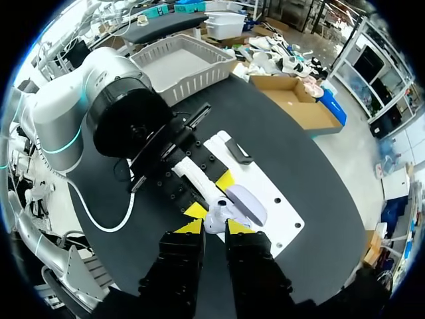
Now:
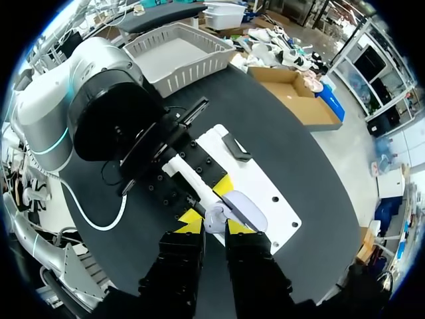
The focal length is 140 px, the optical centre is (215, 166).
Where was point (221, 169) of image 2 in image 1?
[223, 166]
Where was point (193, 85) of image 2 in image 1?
[197, 94]
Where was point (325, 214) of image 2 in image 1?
[328, 215]
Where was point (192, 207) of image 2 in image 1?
[196, 201]
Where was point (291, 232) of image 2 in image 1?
[295, 233]
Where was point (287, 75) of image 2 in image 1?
[288, 82]
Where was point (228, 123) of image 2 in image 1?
[231, 129]
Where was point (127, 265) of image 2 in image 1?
[131, 266]
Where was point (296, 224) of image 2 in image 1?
[299, 225]
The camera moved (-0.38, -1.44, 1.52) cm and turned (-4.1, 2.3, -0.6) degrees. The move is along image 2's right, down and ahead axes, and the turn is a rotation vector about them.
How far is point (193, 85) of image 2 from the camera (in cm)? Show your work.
Same point in image 1: (197, 94)
Lens distortion: too large to triangulate
Depth by eye ~ 32.9 cm
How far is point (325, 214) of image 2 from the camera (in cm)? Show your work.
Same point in image 1: (328, 215)
Lens distortion: too large to triangulate
Depth by eye ~ 27.1 cm
